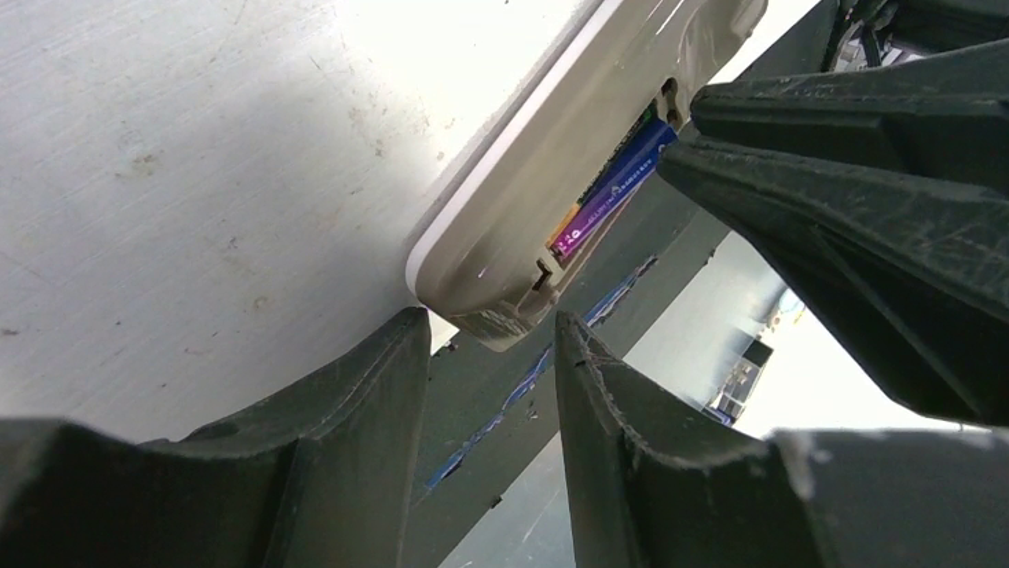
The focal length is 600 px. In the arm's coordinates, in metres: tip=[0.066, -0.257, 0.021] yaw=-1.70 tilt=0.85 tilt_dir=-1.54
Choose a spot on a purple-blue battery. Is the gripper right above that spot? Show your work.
Purple-blue battery: pixel (633, 165)
Spot straight below the gripper: (490, 319)
Gap right in the image ≈ 0.042 m
Gap up in the image ≈ 0.030 m
Image right, in the arm's axes = (cos(yaw), sin(yaw)) = (cos(-1.70), sin(-1.70)) = (-0.129, -0.992)
Image up, in the arm's axes = (-sin(yaw), cos(yaw)) = (0.992, -0.129)
Move = gap right × image right + gap up × image up = 0.042 × (-0.129, -0.992) + 0.030 × (0.992, -0.129) = (0.024, -0.046) m
New position = tip + move = (0.066, -0.257) + (0.024, -0.046) = (0.090, -0.303) m
Length of the move = √(0.024² + (-0.046)²) = 0.052 m
Lined up (within 0.02 m)? 0.052 ≥ 0.02, so no
